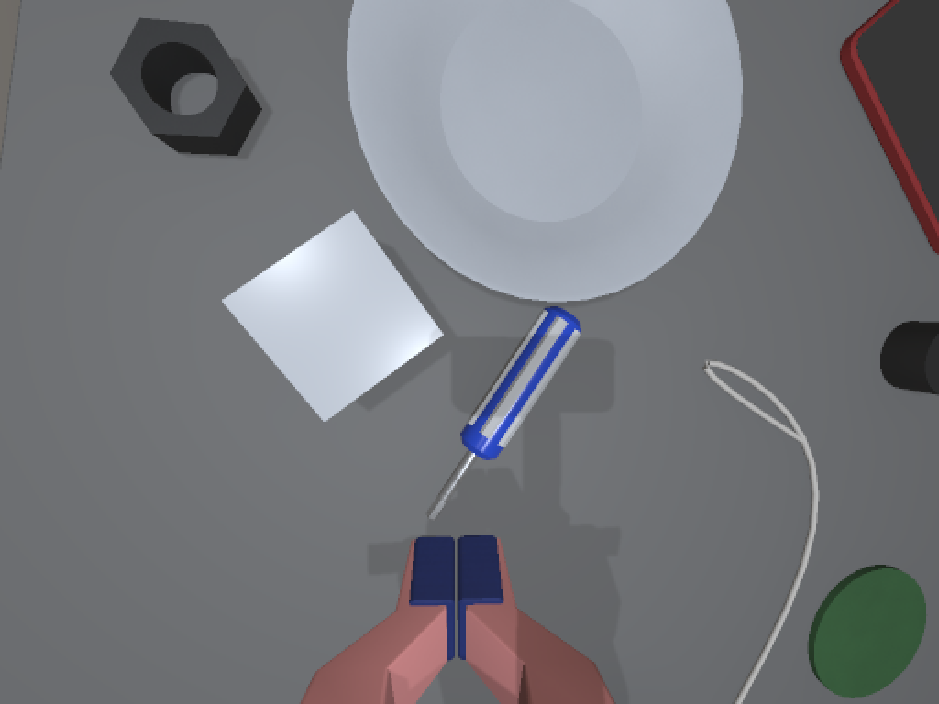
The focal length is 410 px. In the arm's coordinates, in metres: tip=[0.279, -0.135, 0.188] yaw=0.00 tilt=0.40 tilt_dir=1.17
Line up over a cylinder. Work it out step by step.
Cylinder: pixel (912, 356)
Going straight down, the gripper lands at: (425, 449)
Offset right in the image ≈ 0.279 m
Offset up in the image ≈ 0.039 m
Image right, in the arm's axes = (cos(yaw), sin(yaw)) = (cos(0.00), sin(0.00)) = (1.000, 0.000)
Image up, in the arm's axes = (-sin(yaw), cos(yaw)) = (0.000, 1.000)
Move = offset right × image right + offset up × image up = 0.279 × (1.000, 0.000) + 0.039 × (0.000, 1.000) = (0.279, 0.039) m
Target = tip + move = (0.279, -0.135) + (0.279, 0.039) = (0.558, -0.096) m
Distance to move = √(0.279² + 0.039²) = 0.282 m
Lined up already (within 0.02 m)? 0.282 ≥ 0.02, so no
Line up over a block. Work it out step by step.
Block: pixel (334, 316)
Going straight down, the gripper lands at: (425, 449)
Offset right in the image ≈ -0.034 m
Offset up in the image ≈ 0.068 m
Image right, in the arm's axes = (cos(yaw), sin(yaw)) = (cos(0.00), sin(0.00)) = (1.000, 0.000)
Image up, in the arm's axes = (-sin(yaw), cos(yaw)) = (0.000, 1.000)
Move = offset right × image right + offset up × image up = -0.034 × (1.000, 0.000) + 0.068 × (0.000, 1.000) = (-0.034, 0.068) m
Target = tip + move = (0.279, -0.135) + (-0.034, 0.068) = (0.245, -0.067) m
Distance to move = √((-0.034)² + 0.068²) = 0.076 m
Lined up already (within 0.02 m)? 0.076 ≥ 0.02, so no
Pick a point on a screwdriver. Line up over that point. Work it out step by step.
Screwdriver: pixel (512, 393)
Going straight down, the gripper lands at: (425, 449)
Offset right in the image ≈ 0.038 m
Offset up in the image ≈ 0.031 m
Image right, in the arm's axes = (cos(yaw), sin(yaw)) = (cos(0.00), sin(0.00)) = (1.000, 0.000)
Image up, in the arm's axes = (-sin(yaw), cos(yaw)) = (0.000, 1.000)
Move = offset right × image right + offset up × image up = 0.038 × (1.000, 0.000) + 0.031 × (0.000, 1.000) = (0.038, 0.031) m
Target = tip + move = (0.279, -0.135) + (0.038, 0.031) = (0.317, -0.104) m
Distance to move = √(0.038² + 0.031²) = 0.049 m
Lined up already (within 0.02 m)? 0.049 ≥ 0.02, so no
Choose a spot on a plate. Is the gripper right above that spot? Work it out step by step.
Plate: pixel (547, 132)
Going straight down, the gripper lands at: (425, 449)
Offset right in the image ≈ 0.059 m
Offset up in the image ≈ 0.151 m
Image right, in the arm's axes = (cos(yaw), sin(yaw)) = (cos(0.00), sin(0.00)) = (1.000, 0.000)
Image up, in the arm's axes = (-sin(yaw), cos(yaw)) = (0.000, 1.000)
Move = offset right × image right + offset up × image up = 0.059 × (1.000, 0.000) + 0.151 × (0.000, 1.000) = (0.059, 0.151) m
Target = tip + move = (0.279, -0.135) + (0.059, 0.151) = (0.338, 0.016) m
Distance to move = √(0.059² + 0.151²) = 0.162 m
Lined up (within 0.02 m)? 0.162 ≥ 0.02, so no
